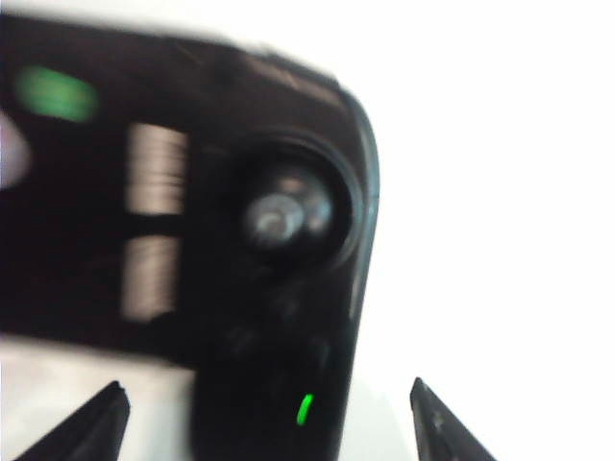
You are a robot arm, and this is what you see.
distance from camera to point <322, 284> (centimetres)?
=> About 9.4 centimetres.
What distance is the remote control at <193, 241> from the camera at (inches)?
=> About 3.9 inches.
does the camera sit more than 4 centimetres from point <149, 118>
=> Yes.
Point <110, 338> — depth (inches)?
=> About 4.3 inches.
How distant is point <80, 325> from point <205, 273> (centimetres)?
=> About 3.7 centimetres.
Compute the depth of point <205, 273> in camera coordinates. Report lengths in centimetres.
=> About 9.8 centimetres.
